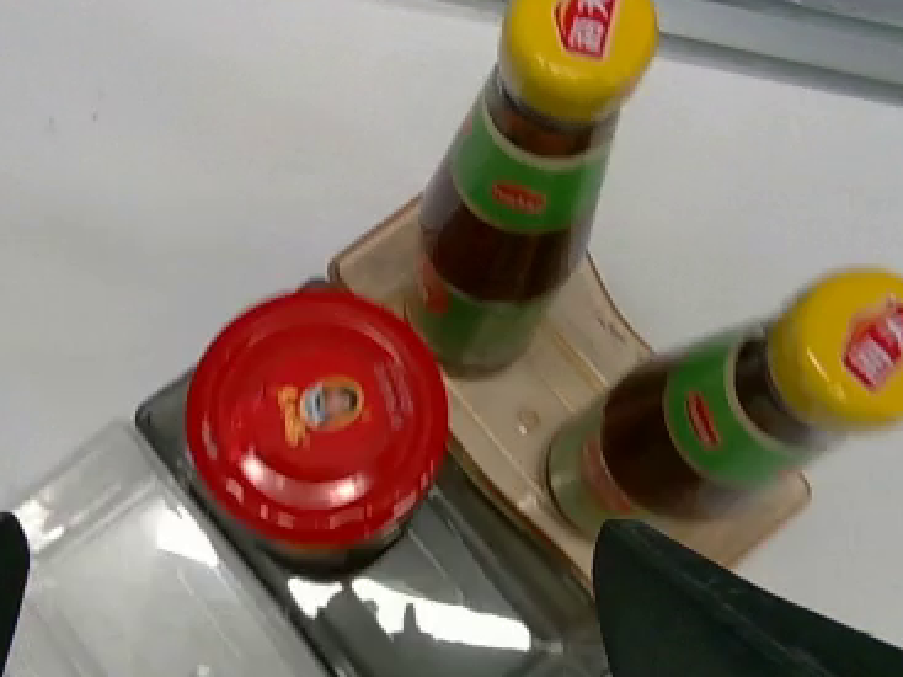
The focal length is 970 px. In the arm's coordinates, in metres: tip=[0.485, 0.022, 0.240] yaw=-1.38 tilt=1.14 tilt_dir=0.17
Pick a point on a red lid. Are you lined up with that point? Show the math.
Red lid: at (318, 397)
Where the gripper would land, going straight down: (306, 621)
Error right in the picture ≈ 0.003 m
Error up in the picture ≈ 0.045 m
Picture right, in the arm's axes = (cos(yaw), sin(yaw)) = (cos(-1.38), sin(-1.38)) = (0.190, -0.982)
Picture up, in the arm's axes = (-sin(yaw), cos(yaw)) = (0.982, 0.190)
Move = error right × picture right + error up × picture up = 0.003 × (0.190, -0.982) + 0.045 × (0.982, 0.190) = (0.045, 0.006) m
New position = tip + move = (0.485, 0.022) + (0.045, 0.006) = (0.530, 0.028) m
Length of the move = √(0.045² + 0.006²) = 0.045 m
Lined up (within 0.02 m)? 0.045 ≥ 0.02, so no
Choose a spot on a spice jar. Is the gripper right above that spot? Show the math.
Spice jar: at (729, 412)
Where the gripper would land, going straight down: (306, 621)
Error right in the picture ≈ 0.097 m
Error up in the picture ≈ 0.039 m
Picture right, in the arm's axes = (cos(yaw), sin(yaw)) = (cos(-1.38), sin(-1.38)) = (0.190, -0.982)
Picture up, in the arm's axes = (-sin(yaw), cos(yaw)) = (0.982, 0.190)
Move = error right × picture right + error up × picture up = 0.097 × (0.190, -0.982) + 0.039 × (0.982, 0.190) = (0.057, -0.088) m
New position = tip + move = (0.485, 0.022) + (0.057, -0.088) = (0.542, -0.066) m
Length of the move = √(0.057² + (-0.088)²) = 0.105 m
Lined up (within 0.02 m)? 0.105 ≥ 0.02, so no
